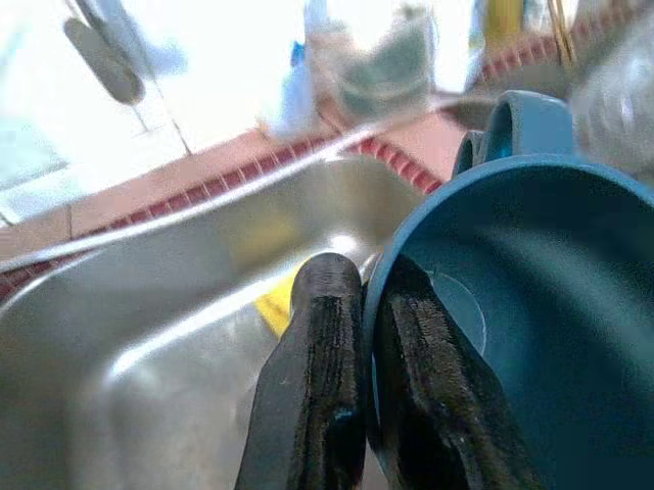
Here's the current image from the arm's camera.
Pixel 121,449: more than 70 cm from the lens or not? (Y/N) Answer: N
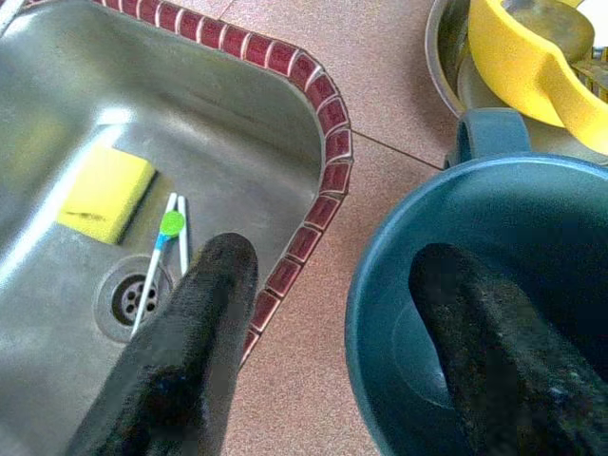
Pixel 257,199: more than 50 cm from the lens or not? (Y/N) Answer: N
